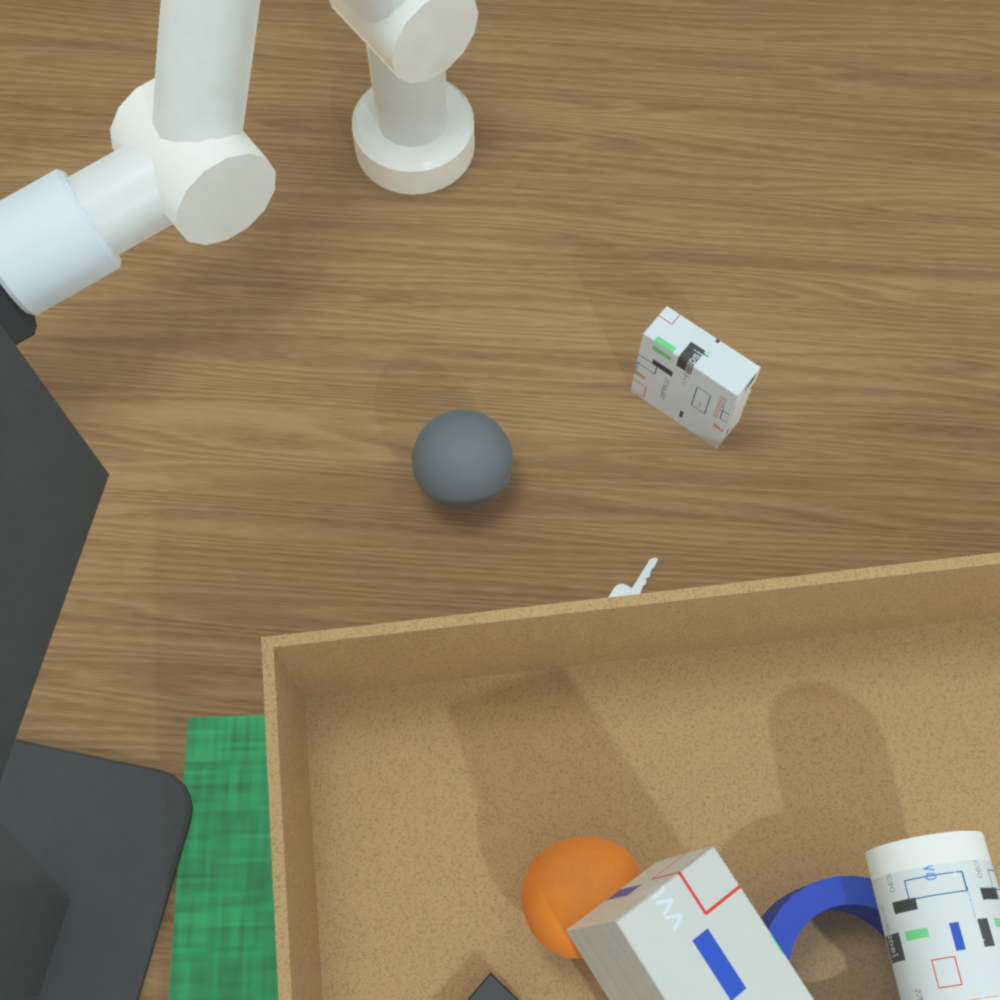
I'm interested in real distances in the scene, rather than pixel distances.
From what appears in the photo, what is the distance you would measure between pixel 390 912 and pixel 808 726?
281 mm

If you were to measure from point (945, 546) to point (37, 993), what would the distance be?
626 mm

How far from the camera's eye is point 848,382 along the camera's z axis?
86.9cm

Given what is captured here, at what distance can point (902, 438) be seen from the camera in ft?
2.80

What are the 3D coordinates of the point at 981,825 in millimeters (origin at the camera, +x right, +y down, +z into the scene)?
(293, 198, 749)

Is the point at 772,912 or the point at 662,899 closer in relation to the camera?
the point at 662,899

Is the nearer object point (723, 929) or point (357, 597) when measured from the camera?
point (723, 929)

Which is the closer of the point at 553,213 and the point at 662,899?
the point at 662,899

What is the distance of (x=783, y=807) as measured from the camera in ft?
2.47

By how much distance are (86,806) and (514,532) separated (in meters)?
0.32

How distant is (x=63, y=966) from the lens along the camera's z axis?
710mm

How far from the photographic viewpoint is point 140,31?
988 millimetres

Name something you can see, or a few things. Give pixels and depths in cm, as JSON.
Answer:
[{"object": "box", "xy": [693, 377], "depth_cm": 79.3}]

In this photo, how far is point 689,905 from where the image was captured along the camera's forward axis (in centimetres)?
60.4

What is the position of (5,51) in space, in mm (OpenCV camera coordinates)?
(-394, -357, 980)

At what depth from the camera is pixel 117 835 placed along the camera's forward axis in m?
0.74

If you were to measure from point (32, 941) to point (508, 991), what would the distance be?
0.872 ft

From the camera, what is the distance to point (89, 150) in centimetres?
94.4
